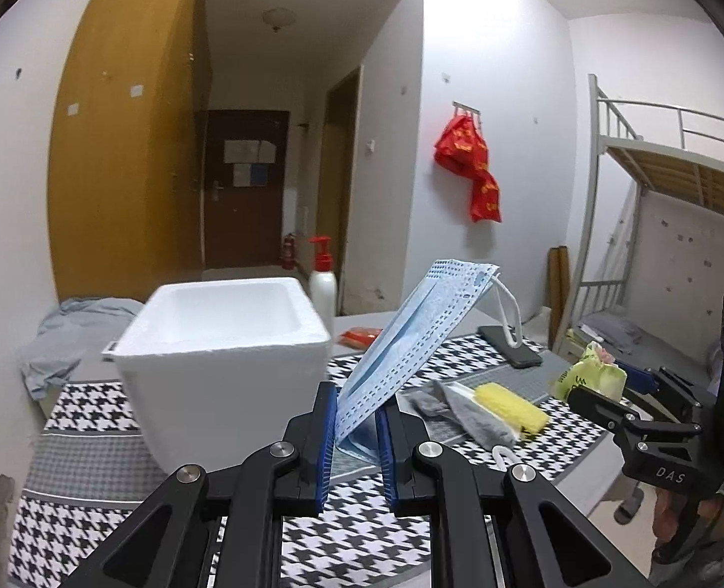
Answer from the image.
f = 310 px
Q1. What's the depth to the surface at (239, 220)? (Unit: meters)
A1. Depth: 3.595 m.

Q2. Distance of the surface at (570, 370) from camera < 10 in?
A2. yes

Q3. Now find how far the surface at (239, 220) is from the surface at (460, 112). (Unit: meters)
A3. Around 3.005 m, point to point.

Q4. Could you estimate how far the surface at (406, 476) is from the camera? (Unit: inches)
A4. It's about 2.7 in away.

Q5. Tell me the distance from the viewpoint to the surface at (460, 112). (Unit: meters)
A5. I'd estimate 1.422 m.

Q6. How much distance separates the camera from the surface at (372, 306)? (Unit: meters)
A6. Its depth is about 1.990 m.

